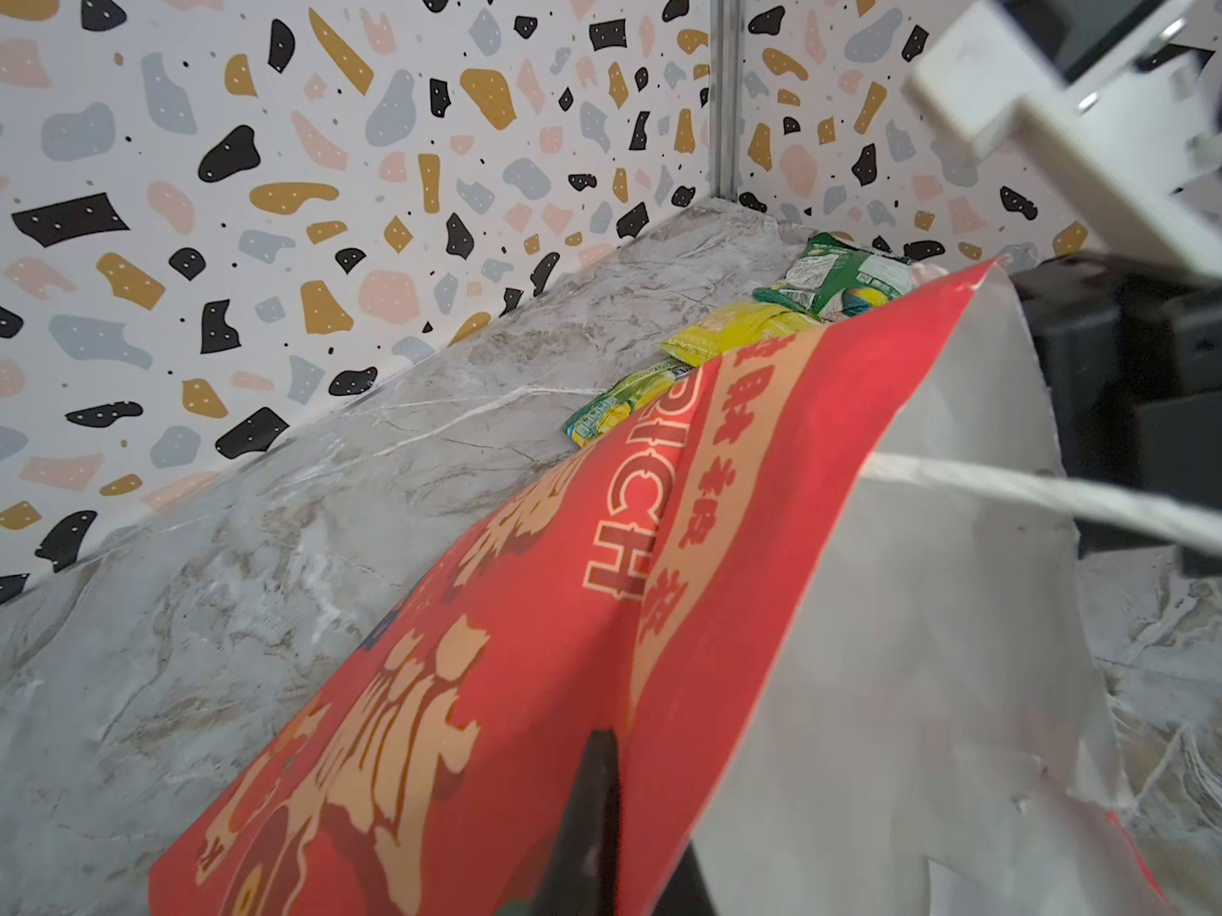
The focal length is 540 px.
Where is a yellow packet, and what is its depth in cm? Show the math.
Position in the image: (744, 322)
Edges: (666, 351), (791, 309)
Apparent span = sqrt((791 - 666)^2 + (351 - 309)^2) = 132 px
True span ≈ 11.8 cm
Distance from the camera = focal length * true span / apparent span = 540 * 11.8 / 132 = 48.3 cm
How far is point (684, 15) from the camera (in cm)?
62.4
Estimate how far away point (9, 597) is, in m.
0.43
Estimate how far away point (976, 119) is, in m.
0.12
